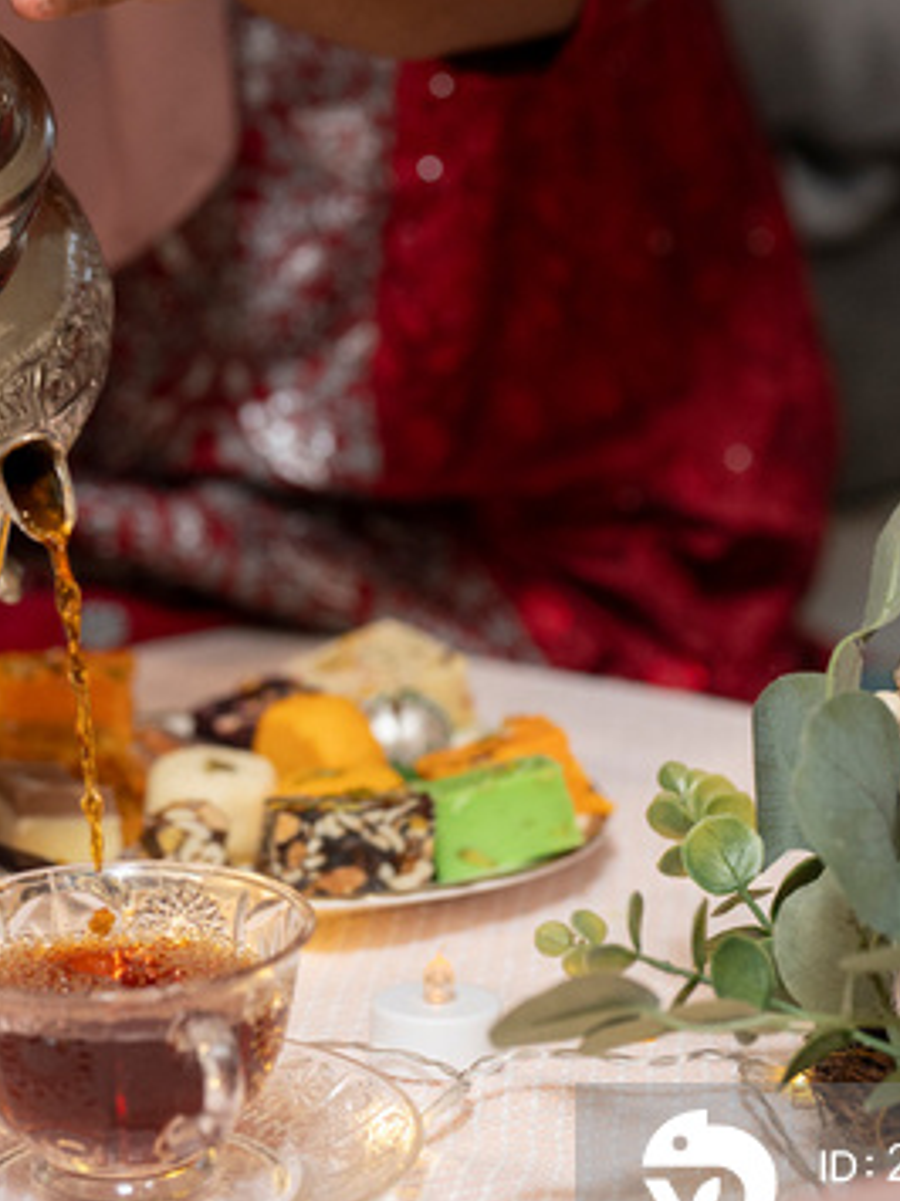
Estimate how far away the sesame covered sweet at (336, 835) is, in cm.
85.9
